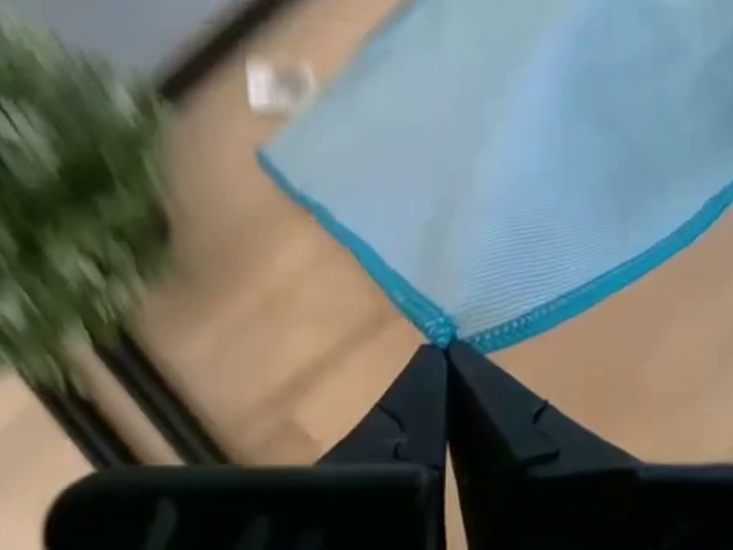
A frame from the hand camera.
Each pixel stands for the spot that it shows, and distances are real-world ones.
Going straight from the spot at pixel [318, 168] to the spot at pixel [486, 95] covers one hundred thirty-three millimetres.
Going straight from the spot at pixel [410, 332] to the spot at pixel [703, 384] covers two hundred nineteen millimetres.
Going straight from the spot at pixel [67, 390] to the spot at pixel [113, 45] covers two hundred sixty-seven millimetres.
